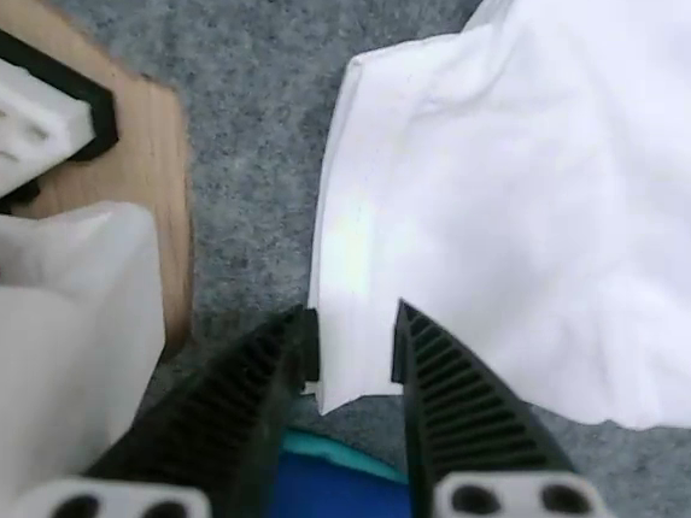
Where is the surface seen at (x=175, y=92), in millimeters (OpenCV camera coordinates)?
(-42, -42, 136)

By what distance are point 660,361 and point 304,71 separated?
0.438 ft

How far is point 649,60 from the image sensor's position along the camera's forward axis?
0.136 meters

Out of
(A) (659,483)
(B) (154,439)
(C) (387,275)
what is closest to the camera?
(B) (154,439)

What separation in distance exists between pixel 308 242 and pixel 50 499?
9.6cm

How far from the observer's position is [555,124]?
0.138m

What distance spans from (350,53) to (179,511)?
0.106m

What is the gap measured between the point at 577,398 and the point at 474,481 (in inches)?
4.27

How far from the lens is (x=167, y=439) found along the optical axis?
0.089m

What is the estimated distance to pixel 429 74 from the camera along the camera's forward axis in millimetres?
130

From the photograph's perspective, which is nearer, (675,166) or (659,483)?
(675,166)

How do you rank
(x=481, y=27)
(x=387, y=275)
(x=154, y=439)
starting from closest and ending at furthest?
(x=154, y=439) → (x=481, y=27) → (x=387, y=275)

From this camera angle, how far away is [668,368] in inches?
6.51

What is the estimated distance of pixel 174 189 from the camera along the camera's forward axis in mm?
149

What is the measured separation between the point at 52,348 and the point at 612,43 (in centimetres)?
13.9

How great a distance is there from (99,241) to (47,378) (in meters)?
0.036

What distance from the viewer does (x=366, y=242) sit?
14.9 cm

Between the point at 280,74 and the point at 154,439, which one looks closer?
the point at 154,439

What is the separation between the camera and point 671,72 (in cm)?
13.7

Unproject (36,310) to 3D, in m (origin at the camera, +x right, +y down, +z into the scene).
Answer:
(-0.052, 0.009, 0.094)

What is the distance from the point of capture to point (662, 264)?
0.512 ft

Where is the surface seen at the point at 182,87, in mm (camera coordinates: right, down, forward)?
(-40, -43, 136)

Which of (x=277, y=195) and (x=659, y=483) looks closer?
(x=277, y=195)
